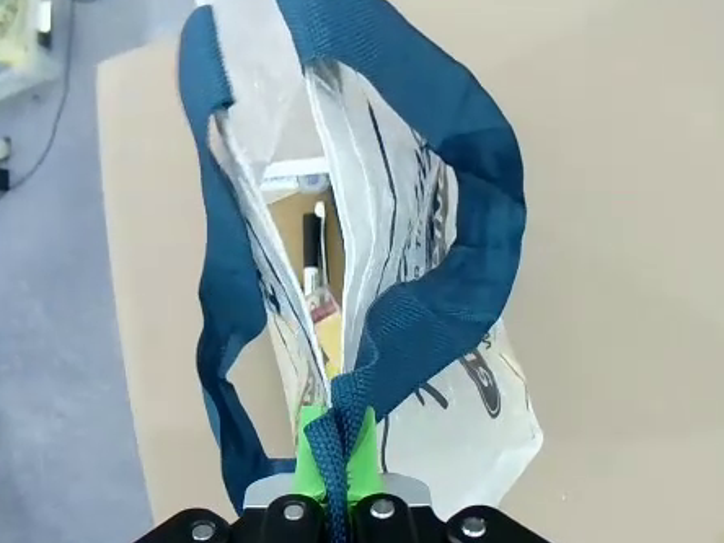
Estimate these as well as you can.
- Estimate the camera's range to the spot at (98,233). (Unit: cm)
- The depth is 142.1 cm.
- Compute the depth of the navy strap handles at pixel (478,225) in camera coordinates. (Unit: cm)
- About 16.7 cm from the camera.
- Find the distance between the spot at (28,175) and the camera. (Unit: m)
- That's 1.450 m.
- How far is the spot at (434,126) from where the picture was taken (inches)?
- The camera is 6.0 in from the spot at (434,126).
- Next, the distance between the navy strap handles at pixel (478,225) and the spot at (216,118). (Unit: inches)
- approx 3.1 in
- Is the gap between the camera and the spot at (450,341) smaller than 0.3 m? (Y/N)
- Y
